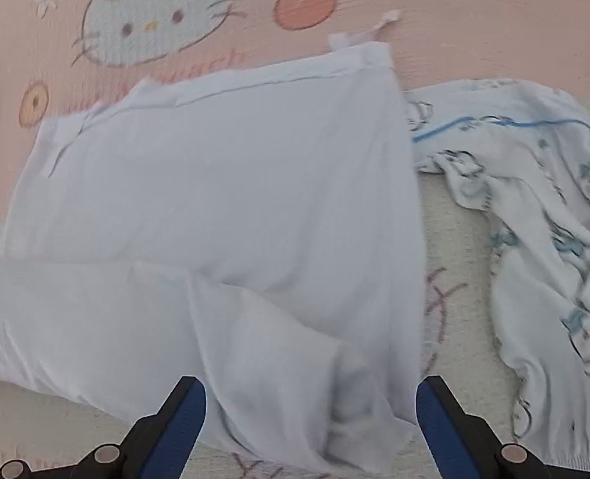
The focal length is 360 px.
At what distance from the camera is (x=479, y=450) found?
6.2 centimetres

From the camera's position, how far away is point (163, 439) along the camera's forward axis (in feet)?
0.236

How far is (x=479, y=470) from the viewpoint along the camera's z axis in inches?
2.22

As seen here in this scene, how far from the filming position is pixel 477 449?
6.3 centimetres
